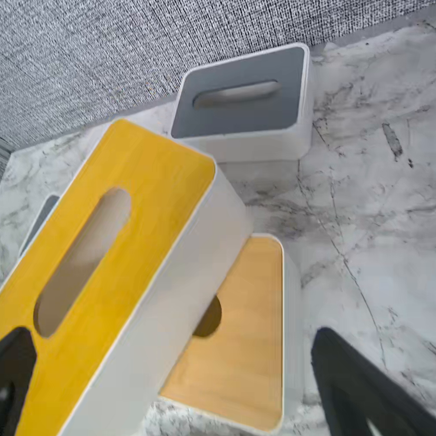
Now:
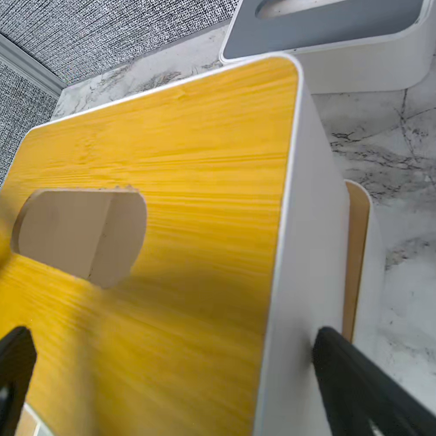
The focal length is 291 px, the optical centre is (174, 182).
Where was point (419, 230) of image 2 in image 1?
[318, 257]
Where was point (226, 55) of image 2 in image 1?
[173, 135]
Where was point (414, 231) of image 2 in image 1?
[315, 258]
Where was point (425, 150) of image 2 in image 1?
[314, 201]
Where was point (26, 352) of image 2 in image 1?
on the gripper
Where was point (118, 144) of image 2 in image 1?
[123, 232]
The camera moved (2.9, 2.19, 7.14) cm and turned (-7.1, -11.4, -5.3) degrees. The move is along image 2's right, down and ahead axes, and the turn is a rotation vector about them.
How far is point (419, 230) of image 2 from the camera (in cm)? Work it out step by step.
In image 1: (318, 257)
Lens distortion: small, but non-square pixels can throw off triangulation
Estimated depth ≈ 20.7 cm
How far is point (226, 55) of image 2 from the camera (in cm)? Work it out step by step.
In image 1: (173, 135)
Lens distortion: small, but non-square pixels can throw off triangulation
Estimated depth ≈ 31.6 cm
